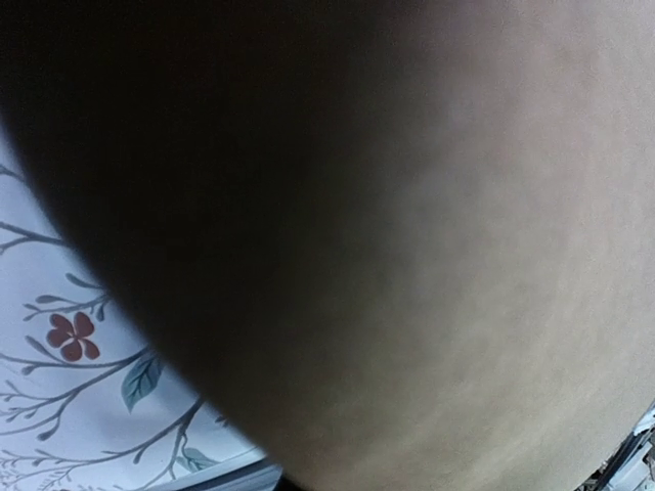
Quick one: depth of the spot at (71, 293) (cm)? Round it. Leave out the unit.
7
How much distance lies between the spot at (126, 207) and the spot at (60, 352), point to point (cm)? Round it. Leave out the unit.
5
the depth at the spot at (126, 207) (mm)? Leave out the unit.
62
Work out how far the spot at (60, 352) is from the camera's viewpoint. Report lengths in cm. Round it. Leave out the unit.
7
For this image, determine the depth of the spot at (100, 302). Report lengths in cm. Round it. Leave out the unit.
7
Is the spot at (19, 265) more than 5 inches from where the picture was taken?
no
